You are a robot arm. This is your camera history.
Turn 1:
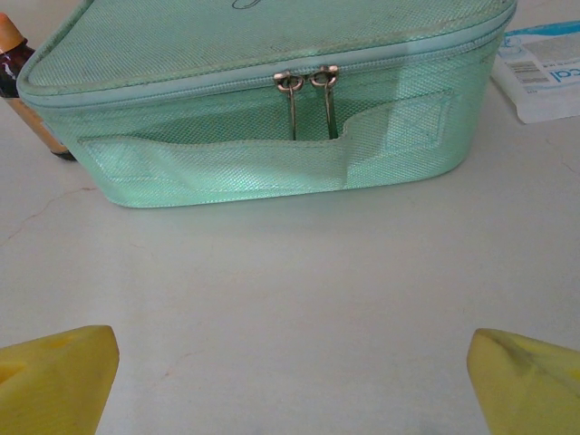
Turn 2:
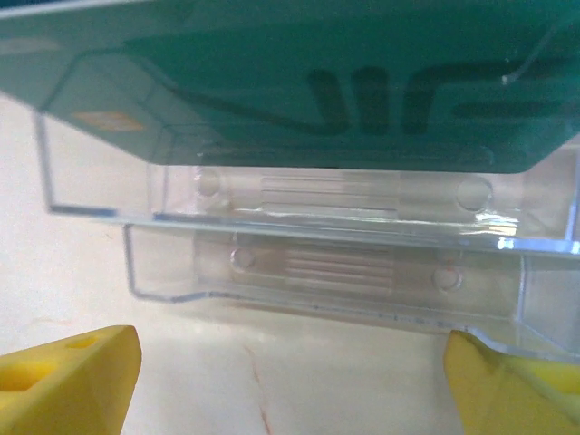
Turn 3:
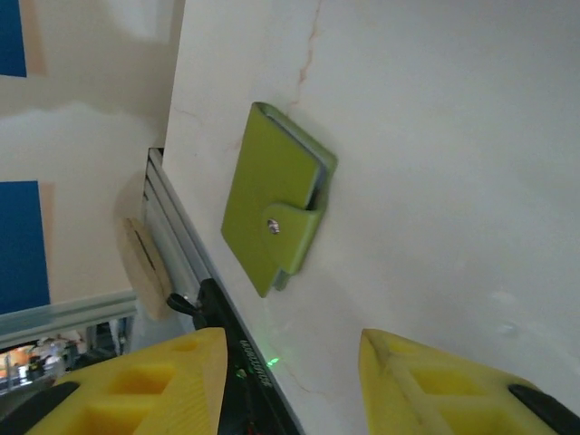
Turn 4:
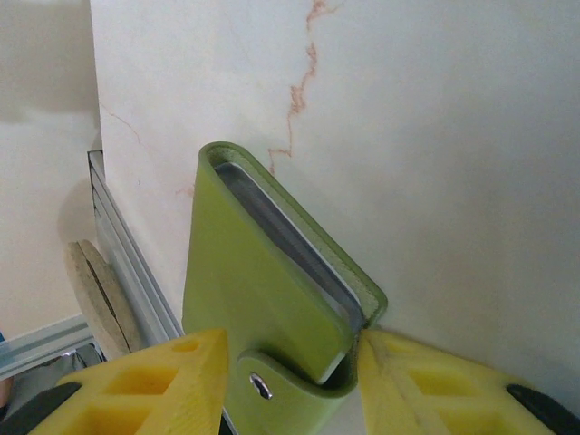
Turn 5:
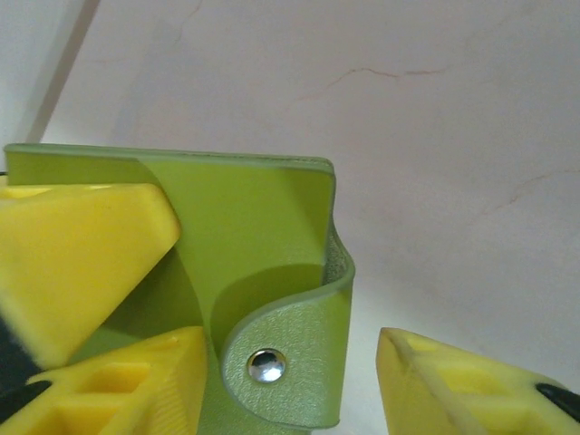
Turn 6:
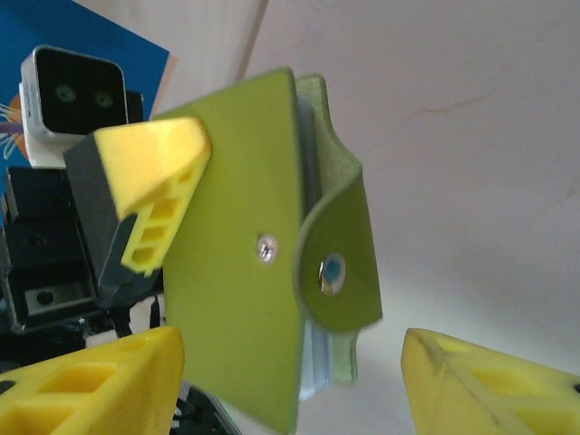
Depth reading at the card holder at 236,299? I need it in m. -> roughly 0.119 metres
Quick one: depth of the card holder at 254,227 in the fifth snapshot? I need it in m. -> roughly 0.091 metres
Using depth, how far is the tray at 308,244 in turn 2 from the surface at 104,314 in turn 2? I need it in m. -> roughly 0.086 metres
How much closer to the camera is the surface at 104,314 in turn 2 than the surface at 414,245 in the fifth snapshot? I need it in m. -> 0.116 metres
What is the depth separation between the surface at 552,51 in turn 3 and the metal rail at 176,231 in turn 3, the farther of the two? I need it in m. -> roughly 0.292 metres
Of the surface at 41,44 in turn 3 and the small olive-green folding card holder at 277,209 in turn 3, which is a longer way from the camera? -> the surface at 41,44 in turn 3
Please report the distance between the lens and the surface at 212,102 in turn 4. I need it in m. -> roughly 0.133 metres
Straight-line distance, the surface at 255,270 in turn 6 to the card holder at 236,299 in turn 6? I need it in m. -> roughly 0.015 metres
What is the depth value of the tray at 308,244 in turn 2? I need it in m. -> roughly 0.110 metres
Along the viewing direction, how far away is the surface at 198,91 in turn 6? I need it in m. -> roughly 0.674 metres
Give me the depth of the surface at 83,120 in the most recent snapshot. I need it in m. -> roughly 0.175 metres
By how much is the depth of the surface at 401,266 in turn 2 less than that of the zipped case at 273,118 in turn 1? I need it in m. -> 0.060 metres
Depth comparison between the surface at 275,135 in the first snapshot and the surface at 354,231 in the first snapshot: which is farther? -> the surface at 354,231 in the first snapshot
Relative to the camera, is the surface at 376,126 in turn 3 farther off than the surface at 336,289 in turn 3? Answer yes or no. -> no
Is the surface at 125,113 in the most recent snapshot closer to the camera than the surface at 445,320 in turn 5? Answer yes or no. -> yes
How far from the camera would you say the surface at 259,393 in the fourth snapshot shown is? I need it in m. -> roughly 0.120 metres
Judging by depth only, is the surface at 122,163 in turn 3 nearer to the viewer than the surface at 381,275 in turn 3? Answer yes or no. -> no
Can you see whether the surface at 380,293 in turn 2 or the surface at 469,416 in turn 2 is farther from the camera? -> the surface at 380,293 in turn 2
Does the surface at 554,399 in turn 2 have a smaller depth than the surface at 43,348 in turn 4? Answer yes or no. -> yes
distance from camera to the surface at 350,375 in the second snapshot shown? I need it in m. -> roughly 0.110 metres
